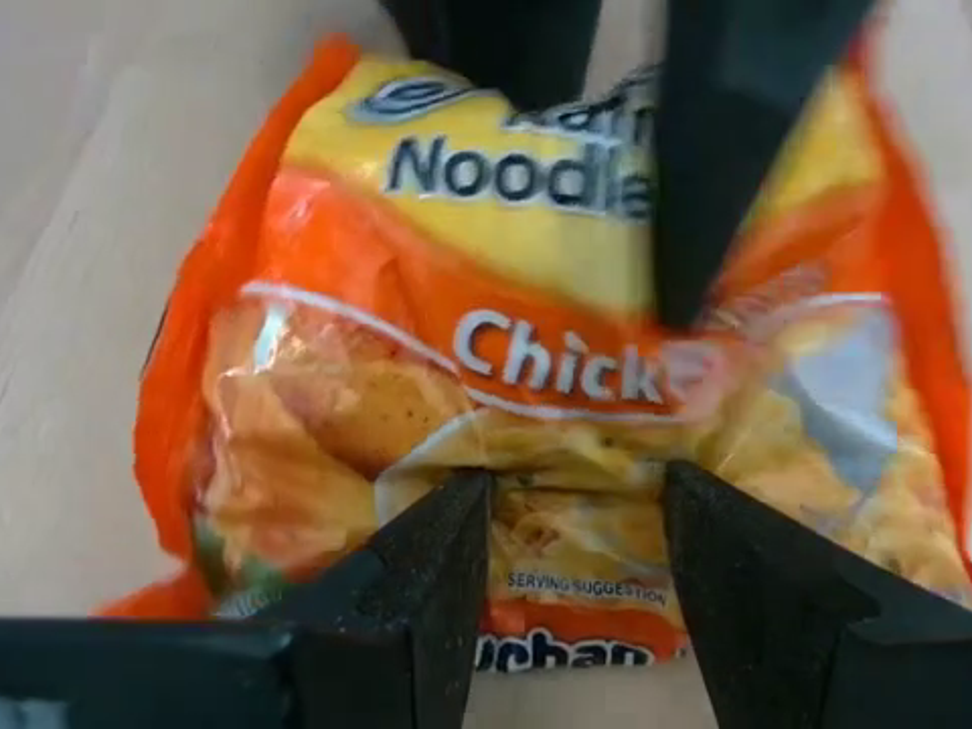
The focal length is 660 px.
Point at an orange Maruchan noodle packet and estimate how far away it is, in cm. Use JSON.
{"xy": [412, 335], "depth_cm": 10.5}
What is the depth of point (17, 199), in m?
0.144
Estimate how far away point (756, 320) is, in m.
0.111
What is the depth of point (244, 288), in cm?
10.9
